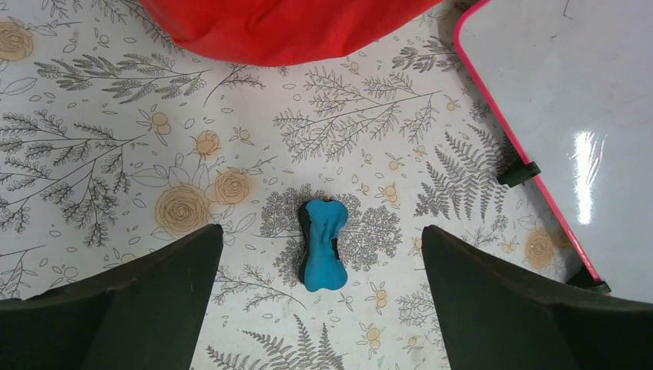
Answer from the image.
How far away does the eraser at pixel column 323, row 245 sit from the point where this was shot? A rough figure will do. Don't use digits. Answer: Twenty-seven centimetres.
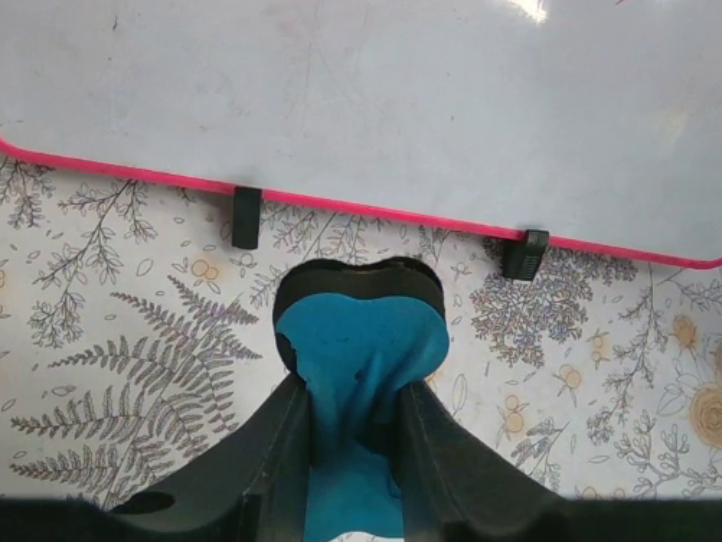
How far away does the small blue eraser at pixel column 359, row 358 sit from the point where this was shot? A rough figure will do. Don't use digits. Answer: Thirteen centimetres.
